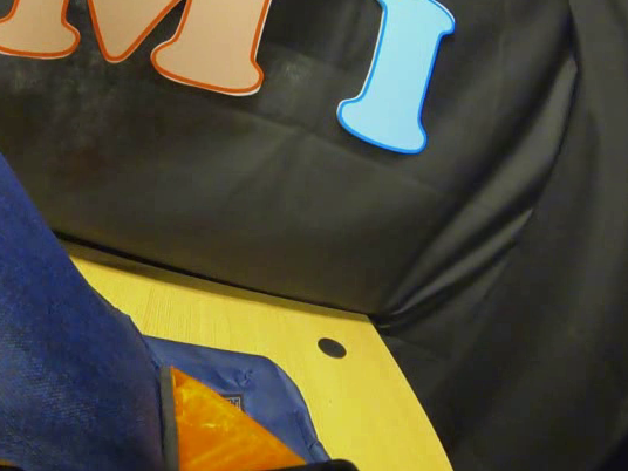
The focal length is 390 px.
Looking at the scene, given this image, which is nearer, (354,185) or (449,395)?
(354,185)

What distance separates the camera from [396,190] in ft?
1.92

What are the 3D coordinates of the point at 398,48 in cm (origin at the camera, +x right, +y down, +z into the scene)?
(15.2, -29.2, 48.6)

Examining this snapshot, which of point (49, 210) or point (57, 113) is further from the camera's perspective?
point (49, 210)

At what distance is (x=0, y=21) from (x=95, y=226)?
329 mm

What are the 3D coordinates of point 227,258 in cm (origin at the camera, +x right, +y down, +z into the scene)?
(-12.1, 3.7, 52.5)

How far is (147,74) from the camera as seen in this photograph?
14.19 inches

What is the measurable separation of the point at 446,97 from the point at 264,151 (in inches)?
13.05

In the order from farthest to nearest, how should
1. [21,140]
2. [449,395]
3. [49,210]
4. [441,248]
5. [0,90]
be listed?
1. [449,395]
2. [441,248]
3. [49,210]
4. [21,140]
5. [0,90]

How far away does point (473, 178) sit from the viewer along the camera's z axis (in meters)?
0.65

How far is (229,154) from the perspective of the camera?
450 mm

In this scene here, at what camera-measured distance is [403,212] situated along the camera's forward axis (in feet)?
2.01

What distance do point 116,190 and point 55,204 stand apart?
8.8 centimetres

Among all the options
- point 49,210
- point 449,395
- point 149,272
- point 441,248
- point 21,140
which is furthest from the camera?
point 449,395

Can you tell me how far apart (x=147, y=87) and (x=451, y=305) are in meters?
0.75

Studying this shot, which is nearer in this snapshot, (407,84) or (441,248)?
(407,84)

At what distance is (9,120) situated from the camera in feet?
1.03

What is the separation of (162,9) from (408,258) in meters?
0.57

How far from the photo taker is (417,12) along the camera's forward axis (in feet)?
1.55

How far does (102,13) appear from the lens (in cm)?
29.5

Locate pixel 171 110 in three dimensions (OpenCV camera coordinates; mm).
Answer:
(-158, -167, 395)

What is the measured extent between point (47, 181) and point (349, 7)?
48.5 centimetres

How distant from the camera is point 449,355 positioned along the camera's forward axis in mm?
855
